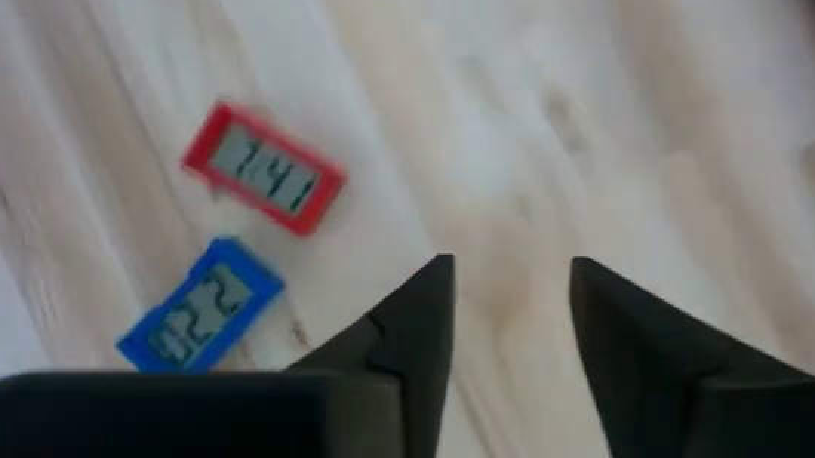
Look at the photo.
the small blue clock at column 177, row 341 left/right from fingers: Left 13.1 centimeters
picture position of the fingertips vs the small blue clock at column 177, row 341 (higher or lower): Higher
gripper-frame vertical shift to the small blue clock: Down 7.0 centimeters
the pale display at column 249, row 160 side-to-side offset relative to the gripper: Left 10.4 centimeters
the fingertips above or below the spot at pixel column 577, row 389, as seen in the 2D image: Above
